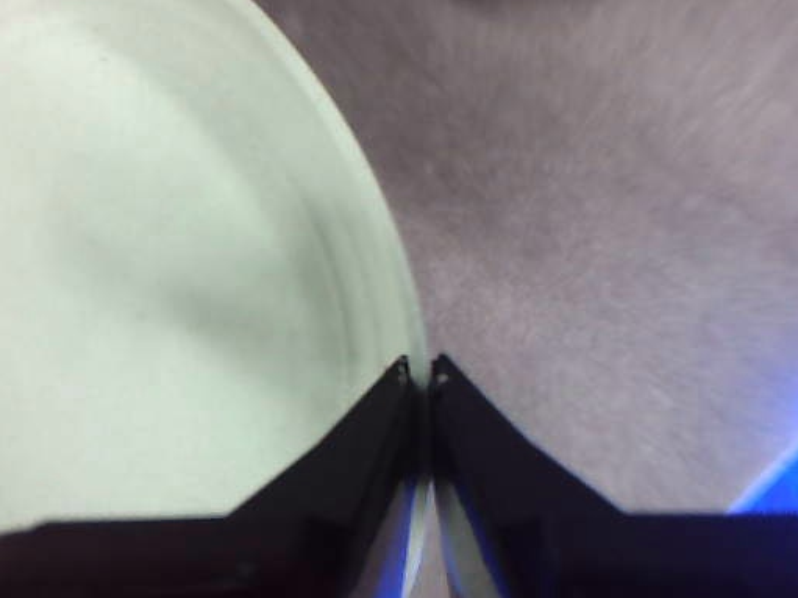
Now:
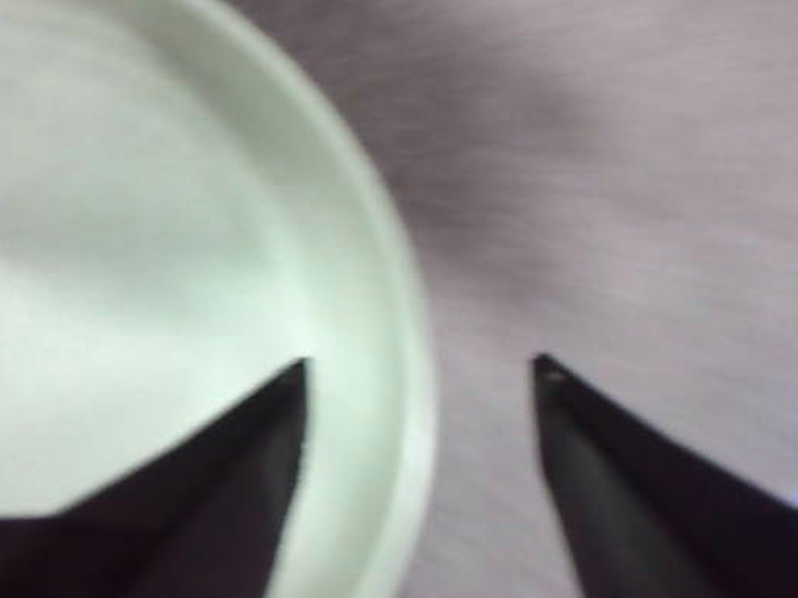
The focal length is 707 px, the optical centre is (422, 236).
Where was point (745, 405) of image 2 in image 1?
[733, 346]
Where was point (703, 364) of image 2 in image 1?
[694, 311]
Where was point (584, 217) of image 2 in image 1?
[592, 198]
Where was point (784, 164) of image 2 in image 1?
[748, 153]
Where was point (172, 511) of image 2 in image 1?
on the gripper
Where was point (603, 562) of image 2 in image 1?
on the gripper
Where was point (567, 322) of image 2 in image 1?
[583, 277]
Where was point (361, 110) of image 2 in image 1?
[432, 128]
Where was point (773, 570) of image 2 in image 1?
on the gripper
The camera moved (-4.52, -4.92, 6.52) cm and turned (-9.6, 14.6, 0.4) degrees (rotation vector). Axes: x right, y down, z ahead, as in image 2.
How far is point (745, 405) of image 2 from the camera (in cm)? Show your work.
Same point in image 1: (733, 346)
Lens distortion: small
Corrected for the turn = (733, 346) rotated by (9.6, -14.6, -0.4) degrees = (534, 221)
Parallax in x = 534 - 745 = -211 px
Pixels from centre = 534 - 422 = 112 px
Depth = (focal length · move right - pixels from centre · move ahead) / parallax = (707 · (-4.52) - 112 · 6.52) / (-211) = (-3195.64 - 730.24) / (-211) = -3925.88 / (-211) = 18.6 cm
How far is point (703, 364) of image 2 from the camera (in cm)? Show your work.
Same point in image 1: (694, 311)
Lens distortion: small
Corrected for the turn = (694, 311) rotated by (9.6, -14.6, -0.4) degrees = (501, 189)
Parallax in x = 501 - 703 = -202 px
Pixels from centre = 501 - 422 = 79 px
Depth = (focal length · move right - pixels from centre · move ahead) / parallax = (707 · (-4.52) - 79 · 6.52) / (-202) = (-3195.64 - 515.08) / (-202) = -3710.72 / (-202) = 18.4 cm
